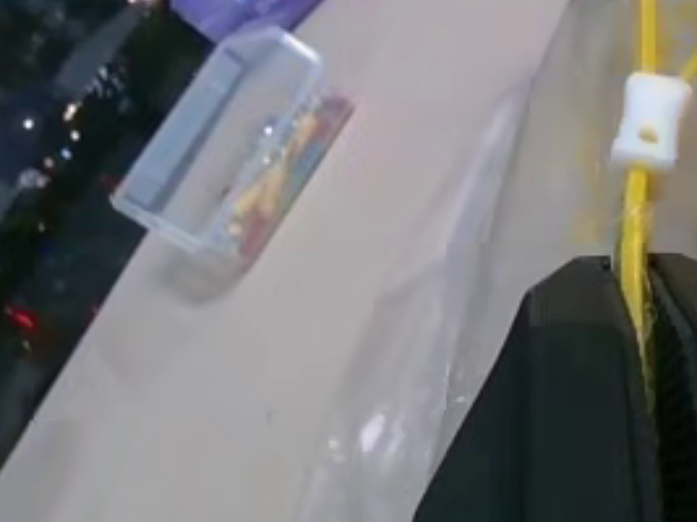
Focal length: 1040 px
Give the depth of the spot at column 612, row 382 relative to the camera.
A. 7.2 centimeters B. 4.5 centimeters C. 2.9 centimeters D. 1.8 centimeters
A
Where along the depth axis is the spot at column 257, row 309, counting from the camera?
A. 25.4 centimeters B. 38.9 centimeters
B
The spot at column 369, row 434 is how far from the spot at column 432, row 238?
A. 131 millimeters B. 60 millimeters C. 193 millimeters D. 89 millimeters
B
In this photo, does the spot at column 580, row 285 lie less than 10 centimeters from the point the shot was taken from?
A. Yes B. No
A
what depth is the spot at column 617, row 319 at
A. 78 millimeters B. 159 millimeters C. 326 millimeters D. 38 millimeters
A
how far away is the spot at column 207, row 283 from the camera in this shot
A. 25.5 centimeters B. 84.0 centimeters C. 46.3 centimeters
C
